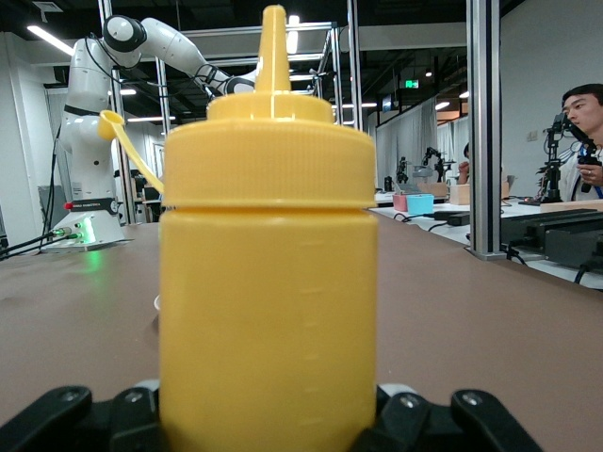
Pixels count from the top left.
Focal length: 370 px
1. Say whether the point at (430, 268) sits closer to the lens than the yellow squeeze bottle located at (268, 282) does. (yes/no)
no
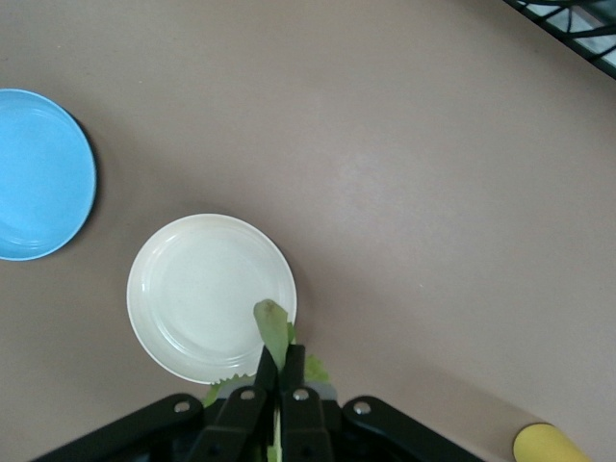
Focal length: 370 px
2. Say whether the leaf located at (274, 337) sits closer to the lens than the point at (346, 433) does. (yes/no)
no
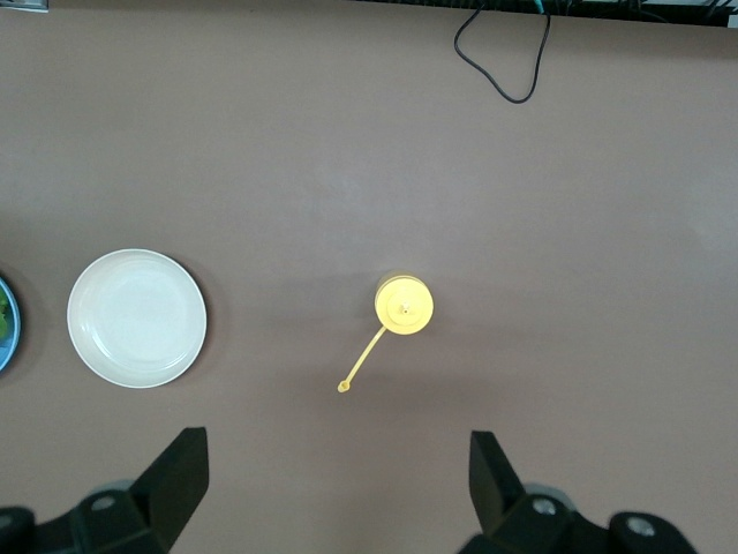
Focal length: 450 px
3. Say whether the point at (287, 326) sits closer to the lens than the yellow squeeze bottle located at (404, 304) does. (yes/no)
no
